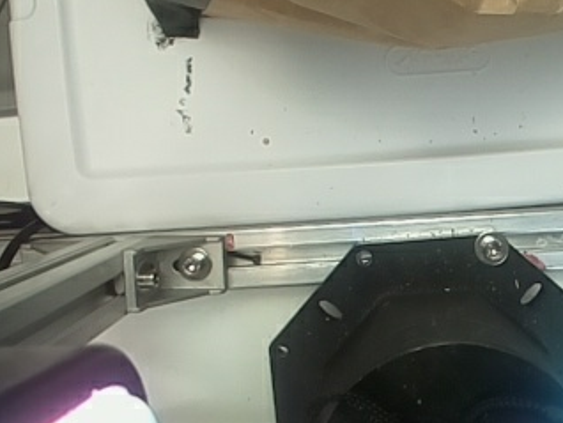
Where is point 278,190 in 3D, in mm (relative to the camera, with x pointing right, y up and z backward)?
(-2, 10, -272)

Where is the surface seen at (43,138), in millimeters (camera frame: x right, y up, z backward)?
(-114, 35, -288)

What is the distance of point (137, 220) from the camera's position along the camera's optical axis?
285 millimetres

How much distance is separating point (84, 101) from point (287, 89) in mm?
98

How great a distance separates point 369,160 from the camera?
0.265 metres

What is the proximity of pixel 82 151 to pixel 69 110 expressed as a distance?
0.066 feet

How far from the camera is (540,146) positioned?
0.253 meters

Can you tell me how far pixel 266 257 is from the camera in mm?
286

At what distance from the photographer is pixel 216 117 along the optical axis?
27.4 centimetres

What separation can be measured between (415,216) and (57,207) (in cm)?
17.1

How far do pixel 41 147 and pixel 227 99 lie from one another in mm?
94

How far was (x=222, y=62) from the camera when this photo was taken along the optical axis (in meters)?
0.271

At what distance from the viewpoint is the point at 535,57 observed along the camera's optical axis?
0.248 m

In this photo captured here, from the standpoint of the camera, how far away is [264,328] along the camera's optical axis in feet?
0.983

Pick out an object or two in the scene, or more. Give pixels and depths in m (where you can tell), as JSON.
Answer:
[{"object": "white plastic lid", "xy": [431, 124], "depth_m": 0.259}, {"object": "aluminium rail", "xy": [339, 248]}]
